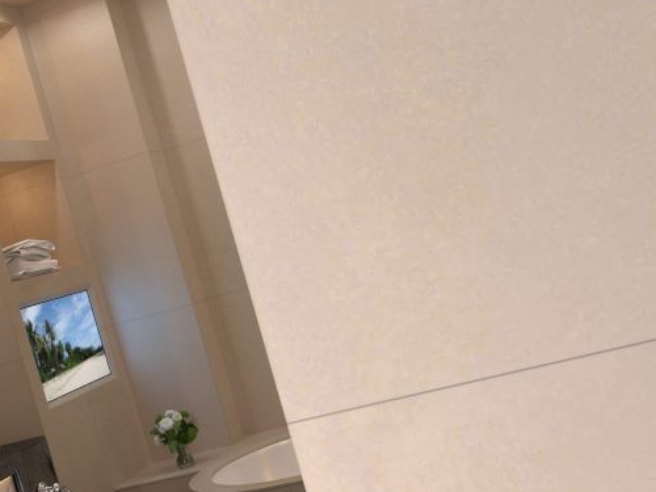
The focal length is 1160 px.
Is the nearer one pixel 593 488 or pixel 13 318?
pixel 593 488

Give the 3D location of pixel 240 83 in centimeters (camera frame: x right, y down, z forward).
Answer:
(-7, -13, 91)

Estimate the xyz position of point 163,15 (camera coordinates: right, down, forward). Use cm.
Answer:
(-68, -94, 478)

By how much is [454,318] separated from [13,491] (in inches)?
125

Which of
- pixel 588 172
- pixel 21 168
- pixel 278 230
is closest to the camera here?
pixel 588 172

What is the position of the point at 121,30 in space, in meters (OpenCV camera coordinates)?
(-0.84, -0.87, 4.75)

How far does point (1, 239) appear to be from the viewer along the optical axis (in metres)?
4.80

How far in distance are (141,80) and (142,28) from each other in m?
0.21

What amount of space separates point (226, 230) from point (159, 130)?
0.50 meters

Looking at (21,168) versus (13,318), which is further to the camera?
(21,168)

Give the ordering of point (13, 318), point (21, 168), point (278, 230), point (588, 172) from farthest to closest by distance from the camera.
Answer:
point (21, 168) > point (13, 318) > point (278, 230) > point (588, 172)

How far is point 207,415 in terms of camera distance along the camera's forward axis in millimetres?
4729

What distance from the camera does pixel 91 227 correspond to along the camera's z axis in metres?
4.78

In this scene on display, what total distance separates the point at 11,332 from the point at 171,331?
32.5 inches

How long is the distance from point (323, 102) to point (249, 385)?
4015 millimetres

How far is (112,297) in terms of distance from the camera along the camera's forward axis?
4.79 meters

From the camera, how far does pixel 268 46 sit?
898mm

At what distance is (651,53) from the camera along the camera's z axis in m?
0.83

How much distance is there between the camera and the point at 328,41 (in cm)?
89

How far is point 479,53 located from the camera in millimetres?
860

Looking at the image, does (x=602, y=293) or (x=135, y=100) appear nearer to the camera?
(x=602, y=293)

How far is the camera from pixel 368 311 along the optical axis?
0.90 meters

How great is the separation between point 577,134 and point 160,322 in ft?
13.2
